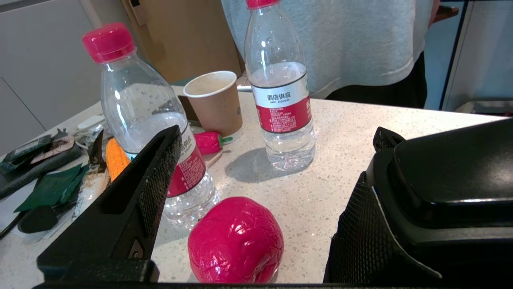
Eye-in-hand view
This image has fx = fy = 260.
### Please compare the paper cup and the kettle and say which is nearer to the camera.
The kettle

### Does the width of the paper cup exceed 27 millimetres? Write 1 for yes and 0 for no.
1

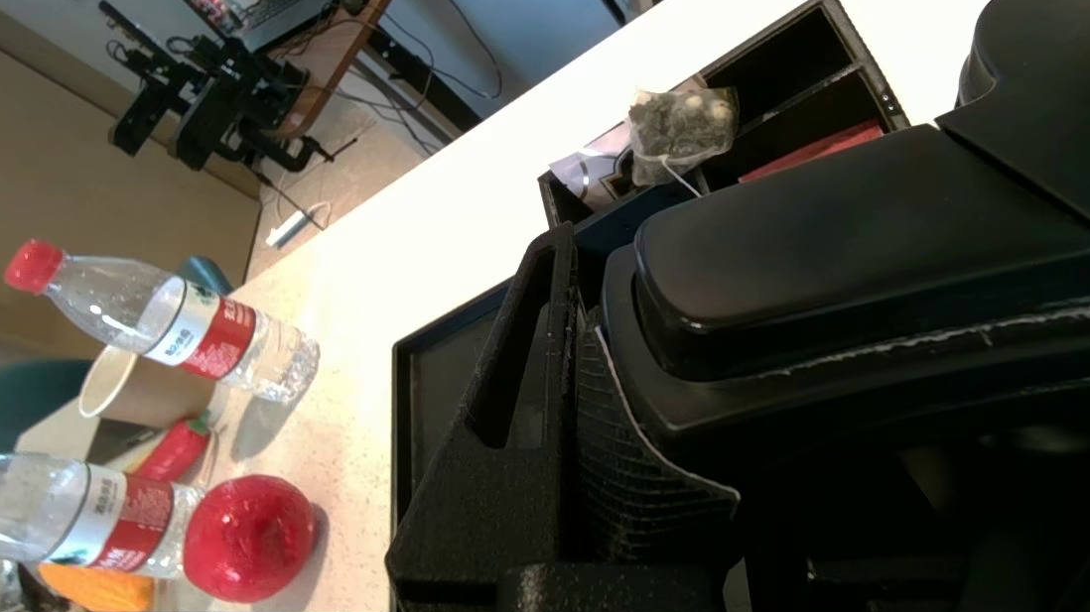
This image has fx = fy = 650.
### Please compare the paper cup and the red fruit and say which is nearer to the camera.
The red fruit

